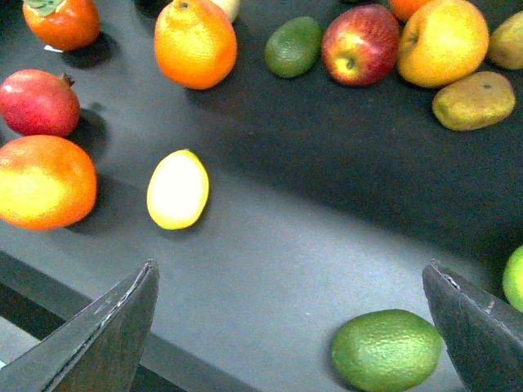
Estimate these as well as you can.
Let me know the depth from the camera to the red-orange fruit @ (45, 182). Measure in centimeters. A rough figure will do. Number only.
29
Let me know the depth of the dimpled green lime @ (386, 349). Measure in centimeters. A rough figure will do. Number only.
23
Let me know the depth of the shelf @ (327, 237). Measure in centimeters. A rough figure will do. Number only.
31
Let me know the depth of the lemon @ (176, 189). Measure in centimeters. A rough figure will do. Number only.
30
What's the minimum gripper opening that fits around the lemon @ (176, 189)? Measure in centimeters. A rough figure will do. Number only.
6
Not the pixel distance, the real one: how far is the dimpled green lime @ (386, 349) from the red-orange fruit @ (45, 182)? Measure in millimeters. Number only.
311
